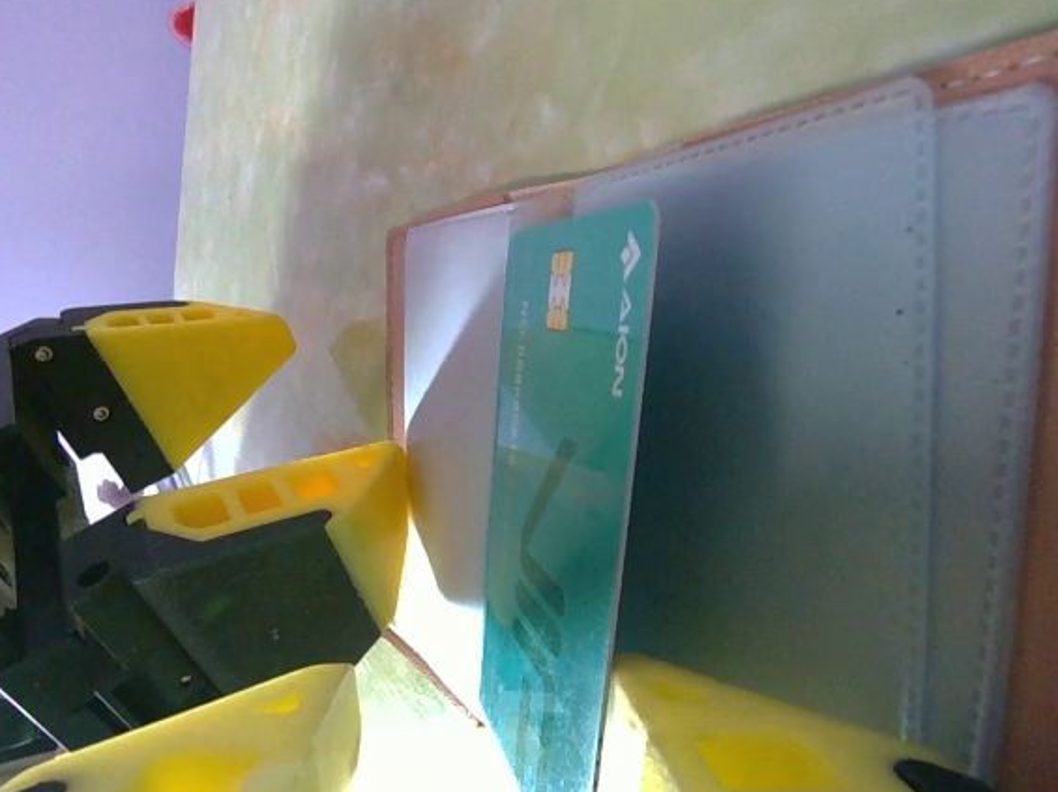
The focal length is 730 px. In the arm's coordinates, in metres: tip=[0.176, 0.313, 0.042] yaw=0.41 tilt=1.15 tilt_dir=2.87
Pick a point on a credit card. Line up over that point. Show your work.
Credit card: at (564, 519)
Where the gripper would land: (566, 680)
Error right in the picture ≈ 0.002 m
Error up in the picture ≈ 0.022 m
Picture right, in the arm's axes = (cos(yaw), sin(yaw)) = (cos(0.41), sin(0.41)) = (0.917, 0.399)
Picture up, in the arm's axes = (-sin(yaw), cos(yaw)) = (-0.399, 0.917)
Move = error right · picture right + error up · picture up = 0.002 · (0.917, 0.399) + 0.022 · (-0.399, 0.917) = (-0.007, 0.021) m
Target = tip + move = (0.176, 0.313) + (-0.007, 0.021) = (0.169, 0.334) m
Distance to move = √((-0.007)² + 0.021²) = 0.022 m
Lined up to begin with (within 0.02 m)? 0.022 ≥ 0.02, so no
